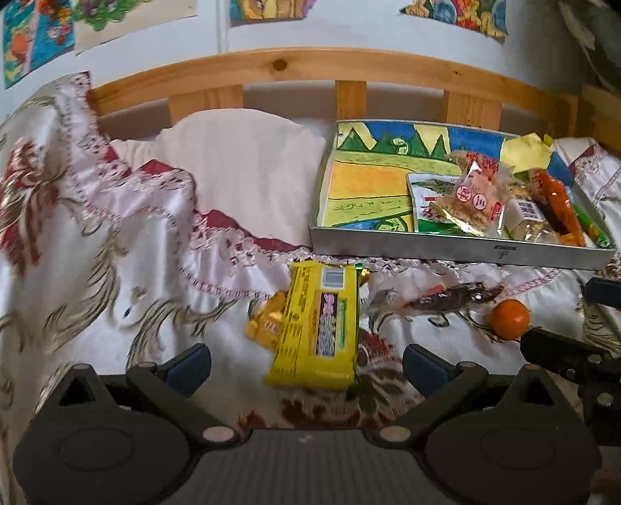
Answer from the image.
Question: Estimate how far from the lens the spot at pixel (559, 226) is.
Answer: Roughly 24.5cm.

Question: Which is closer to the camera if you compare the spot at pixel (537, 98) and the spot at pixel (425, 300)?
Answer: The spot at pixel (425, 300).

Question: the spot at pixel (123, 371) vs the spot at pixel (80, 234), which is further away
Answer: The spot at pixel (80, 234).

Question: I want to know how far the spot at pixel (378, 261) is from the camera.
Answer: Roughly 27.3cm.

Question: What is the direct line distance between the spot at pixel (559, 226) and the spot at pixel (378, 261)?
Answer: Roughly 21.5cm.

